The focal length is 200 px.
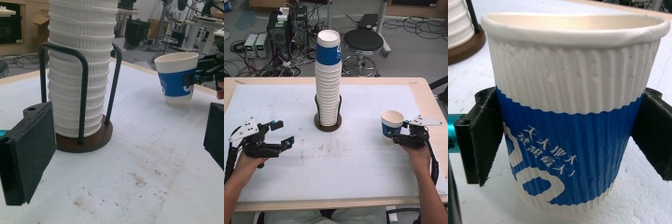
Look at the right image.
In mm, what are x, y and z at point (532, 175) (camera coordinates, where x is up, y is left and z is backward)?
(-28, 12, -88)

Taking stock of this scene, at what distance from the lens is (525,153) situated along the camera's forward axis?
0.083 m

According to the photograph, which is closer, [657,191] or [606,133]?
[606,133]

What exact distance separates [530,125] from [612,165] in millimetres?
42

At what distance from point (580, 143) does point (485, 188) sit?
0.301 ft

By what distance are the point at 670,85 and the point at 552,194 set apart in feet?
0.559

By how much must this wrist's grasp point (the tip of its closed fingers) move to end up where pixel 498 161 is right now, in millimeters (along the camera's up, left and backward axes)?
(-30, 49, -36)

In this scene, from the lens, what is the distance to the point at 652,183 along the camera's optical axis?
13.7 centimetres

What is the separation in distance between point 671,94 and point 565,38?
172 mm

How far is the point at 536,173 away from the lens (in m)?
0.086

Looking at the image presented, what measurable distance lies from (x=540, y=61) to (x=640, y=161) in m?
0.119

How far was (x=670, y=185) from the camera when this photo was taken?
136 millimetres

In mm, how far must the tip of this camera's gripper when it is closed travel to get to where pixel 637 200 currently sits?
69

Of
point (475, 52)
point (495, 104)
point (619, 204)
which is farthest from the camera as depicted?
point (475, 52)

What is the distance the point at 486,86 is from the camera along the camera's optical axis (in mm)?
206

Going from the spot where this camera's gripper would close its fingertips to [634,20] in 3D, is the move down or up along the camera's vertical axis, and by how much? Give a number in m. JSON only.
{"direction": "up", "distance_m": 0.046}

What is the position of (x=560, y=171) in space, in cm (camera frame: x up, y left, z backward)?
(-2.4, 0.0, -8.2)

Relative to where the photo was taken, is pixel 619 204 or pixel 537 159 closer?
pixel 537 159

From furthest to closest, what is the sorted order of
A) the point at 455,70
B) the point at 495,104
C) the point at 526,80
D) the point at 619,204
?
the point at 455,70, the point at 619,204, the point at 495,104, the point at 526,80

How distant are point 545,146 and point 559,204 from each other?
0.034m

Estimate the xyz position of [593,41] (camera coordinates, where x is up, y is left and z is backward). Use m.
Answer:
(0.019, -0.009, -0.056)

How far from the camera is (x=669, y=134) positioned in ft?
0.257

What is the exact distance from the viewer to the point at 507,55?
0.212ft

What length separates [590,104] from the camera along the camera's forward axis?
6.7cm

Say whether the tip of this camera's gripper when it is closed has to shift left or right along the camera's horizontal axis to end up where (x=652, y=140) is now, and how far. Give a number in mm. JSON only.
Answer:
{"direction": "right", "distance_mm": 37}

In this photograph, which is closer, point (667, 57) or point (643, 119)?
point (643, 119)

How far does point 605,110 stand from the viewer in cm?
7.0
